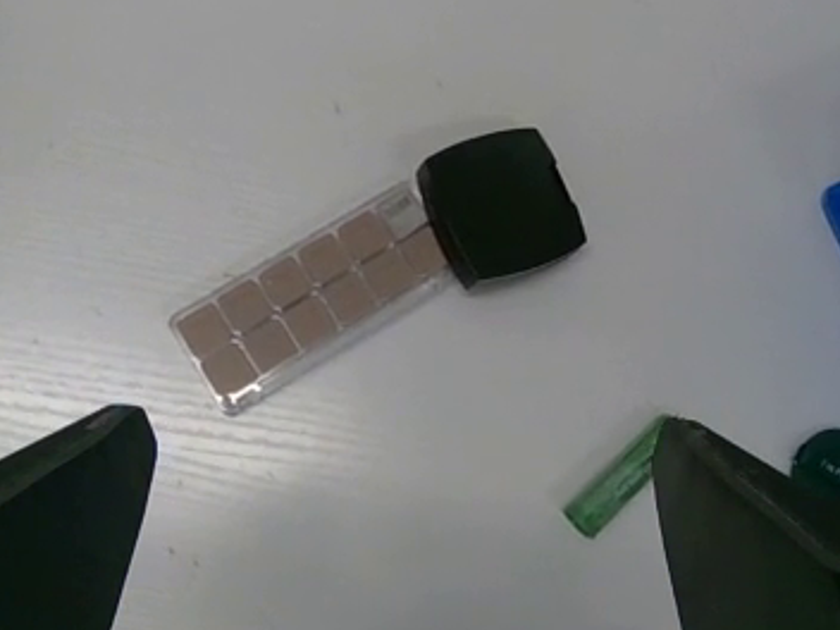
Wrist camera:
How much more must the gripper move forward for its fingers to be level with the compact at (485, 213)? Round it. Write numbers in words.
Answer:
nine inches
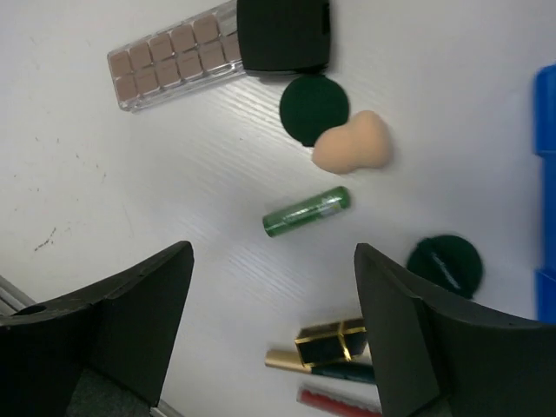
How much more must the gripper move forward for its fingers to be level with the beige sponge? Round it. Write numbers in words.
Answer:
four inches
